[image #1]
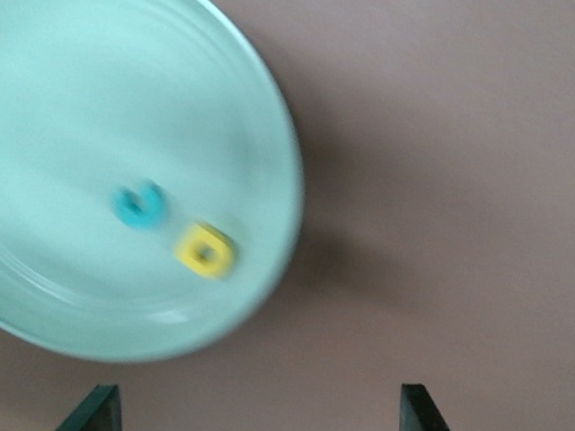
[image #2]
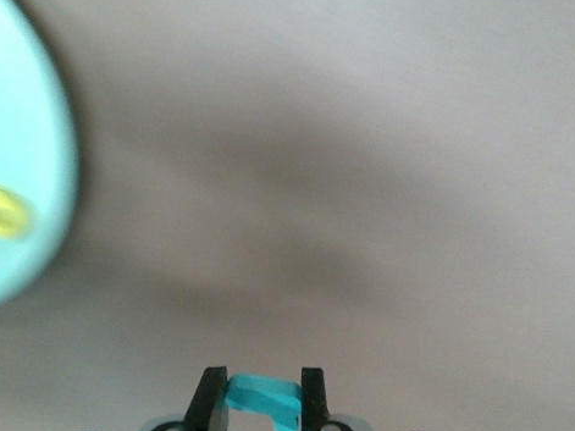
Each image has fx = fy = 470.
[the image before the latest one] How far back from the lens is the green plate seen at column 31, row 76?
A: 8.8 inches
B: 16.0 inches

A

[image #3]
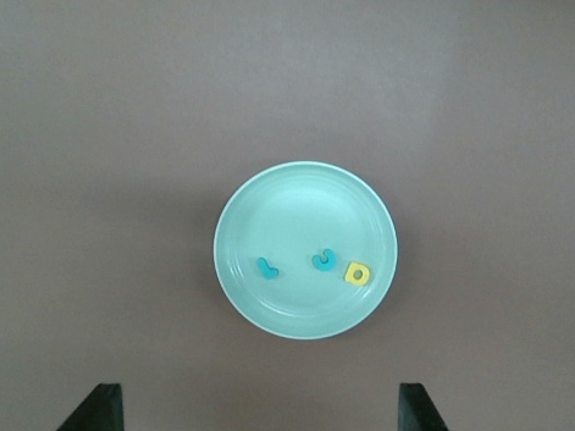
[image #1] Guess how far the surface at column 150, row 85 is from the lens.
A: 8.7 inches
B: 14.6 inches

A

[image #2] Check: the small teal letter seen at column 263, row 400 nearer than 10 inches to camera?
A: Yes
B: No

A

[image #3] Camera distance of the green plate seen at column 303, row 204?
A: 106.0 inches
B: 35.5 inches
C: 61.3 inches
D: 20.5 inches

D

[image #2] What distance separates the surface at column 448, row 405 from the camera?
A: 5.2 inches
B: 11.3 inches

B

